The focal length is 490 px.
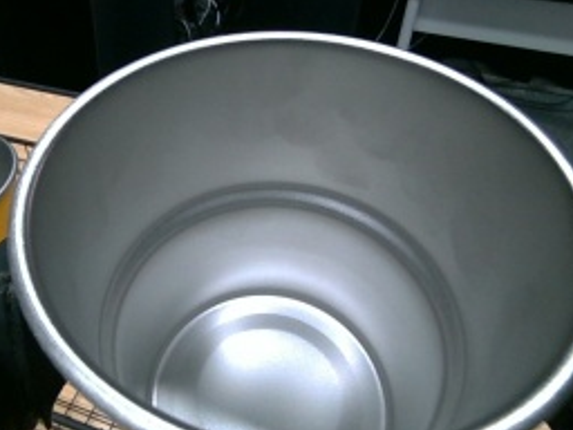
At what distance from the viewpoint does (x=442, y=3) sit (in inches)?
62.45

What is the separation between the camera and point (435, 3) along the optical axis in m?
1.592

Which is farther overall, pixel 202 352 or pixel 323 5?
pixel 323 5

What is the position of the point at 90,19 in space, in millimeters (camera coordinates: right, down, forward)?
(-632, -633, 1500)

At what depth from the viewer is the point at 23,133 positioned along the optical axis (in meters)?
0.427

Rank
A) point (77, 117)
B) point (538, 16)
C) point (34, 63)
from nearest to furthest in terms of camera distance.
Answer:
point (77, 117) → point (34, 63) → point (538, 16)

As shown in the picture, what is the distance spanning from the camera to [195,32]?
5.720ft

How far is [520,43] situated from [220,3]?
997mm

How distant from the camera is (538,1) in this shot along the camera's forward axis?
4.934ft

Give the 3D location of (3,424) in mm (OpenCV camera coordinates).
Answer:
(-45, 33, 72)

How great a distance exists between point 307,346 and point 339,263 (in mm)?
22

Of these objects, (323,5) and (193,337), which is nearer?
(193,337)

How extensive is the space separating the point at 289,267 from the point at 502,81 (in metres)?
2.049

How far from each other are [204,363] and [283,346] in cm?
2.0

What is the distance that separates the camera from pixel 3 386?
0.228 ft

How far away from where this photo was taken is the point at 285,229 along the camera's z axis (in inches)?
4.83

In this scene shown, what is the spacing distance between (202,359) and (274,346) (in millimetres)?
18

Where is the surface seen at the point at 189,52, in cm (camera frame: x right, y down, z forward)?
(-1.8, -3.1, 9.0)

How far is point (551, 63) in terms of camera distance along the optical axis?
1.934m

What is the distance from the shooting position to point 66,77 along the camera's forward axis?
1.501 metres

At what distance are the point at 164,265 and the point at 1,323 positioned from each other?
0.046 m

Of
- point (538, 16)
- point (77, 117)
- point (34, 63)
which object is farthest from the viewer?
point (538, 16)

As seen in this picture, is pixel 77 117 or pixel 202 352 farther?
pixel 202 352
